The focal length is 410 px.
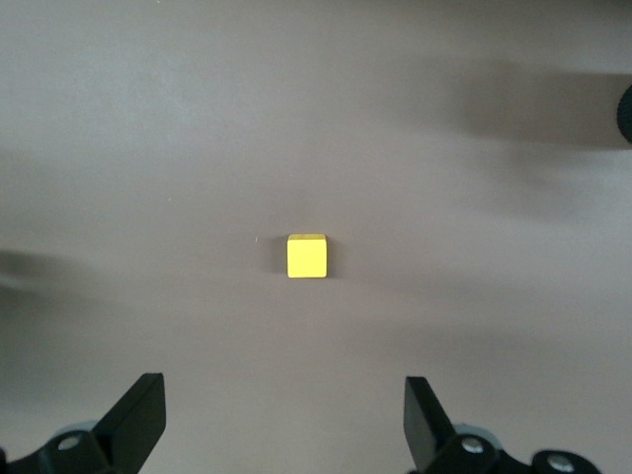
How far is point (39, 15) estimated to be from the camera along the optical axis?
52.6 centimetres

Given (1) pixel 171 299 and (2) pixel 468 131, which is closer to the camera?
(2) pixel 468 131

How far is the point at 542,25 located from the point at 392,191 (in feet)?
0.930

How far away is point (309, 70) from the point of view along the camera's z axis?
1.750 ft

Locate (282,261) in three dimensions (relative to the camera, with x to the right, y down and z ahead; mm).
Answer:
(-47, 34, 576)

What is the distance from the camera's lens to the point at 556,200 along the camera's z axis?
1.828ft

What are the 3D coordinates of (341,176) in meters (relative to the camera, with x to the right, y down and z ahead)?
(0.035, -0.082, 0.556)

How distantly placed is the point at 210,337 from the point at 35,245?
0.281 m

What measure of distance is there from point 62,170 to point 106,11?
218mm

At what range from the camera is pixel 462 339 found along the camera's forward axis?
591 millimetres

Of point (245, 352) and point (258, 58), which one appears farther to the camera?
point (245, 352)

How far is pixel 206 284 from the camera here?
1.910 feet

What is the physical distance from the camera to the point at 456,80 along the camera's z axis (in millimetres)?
533

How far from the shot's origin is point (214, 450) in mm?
625

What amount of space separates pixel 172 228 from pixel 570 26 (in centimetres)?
58.8

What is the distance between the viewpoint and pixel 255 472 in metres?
0.630

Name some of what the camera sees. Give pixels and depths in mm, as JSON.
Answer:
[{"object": "block", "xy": [307, 258], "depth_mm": 523}]

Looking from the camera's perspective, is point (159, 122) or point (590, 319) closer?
point (159, 122)
